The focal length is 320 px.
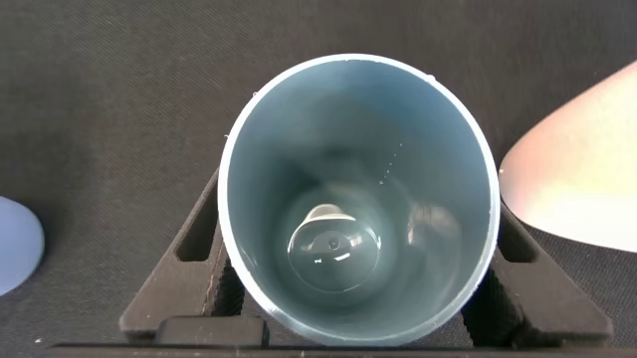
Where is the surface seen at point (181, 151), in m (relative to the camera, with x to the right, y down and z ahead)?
(-0.077, -0.015, 0.189)

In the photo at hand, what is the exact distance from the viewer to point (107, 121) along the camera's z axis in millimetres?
193

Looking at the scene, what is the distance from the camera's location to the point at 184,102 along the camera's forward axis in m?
0.19

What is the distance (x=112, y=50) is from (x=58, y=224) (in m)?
0.11

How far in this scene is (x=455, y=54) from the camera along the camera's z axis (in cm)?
19.5

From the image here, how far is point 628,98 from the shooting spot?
96mm

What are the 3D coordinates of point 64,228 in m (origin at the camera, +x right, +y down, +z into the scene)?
(-0.143, 0.029, 0.183)

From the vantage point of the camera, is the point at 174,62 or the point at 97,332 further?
the point at 174,62

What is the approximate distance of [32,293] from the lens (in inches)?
7.00

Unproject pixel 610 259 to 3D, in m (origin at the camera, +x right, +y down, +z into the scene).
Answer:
(0.162, 0.044, 0.173)

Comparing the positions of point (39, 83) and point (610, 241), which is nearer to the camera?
point (610, 241)

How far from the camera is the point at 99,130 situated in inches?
7.58

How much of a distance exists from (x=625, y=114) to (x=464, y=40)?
119 millimetres

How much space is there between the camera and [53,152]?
191mm

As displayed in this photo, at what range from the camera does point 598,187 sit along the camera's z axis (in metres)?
0.11

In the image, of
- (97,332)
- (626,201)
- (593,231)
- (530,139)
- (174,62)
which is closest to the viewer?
(626,201)

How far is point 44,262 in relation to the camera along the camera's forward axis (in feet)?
0.59

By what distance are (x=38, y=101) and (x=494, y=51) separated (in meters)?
0.28

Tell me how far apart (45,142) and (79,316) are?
0.10 metres

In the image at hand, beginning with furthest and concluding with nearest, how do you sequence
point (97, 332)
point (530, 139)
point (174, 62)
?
point (174, 62)
point (97, 332)
point (530, 139)

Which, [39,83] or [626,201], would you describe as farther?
[39,83]

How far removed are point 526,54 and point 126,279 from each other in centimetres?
26.9

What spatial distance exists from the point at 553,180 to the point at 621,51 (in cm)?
13.2
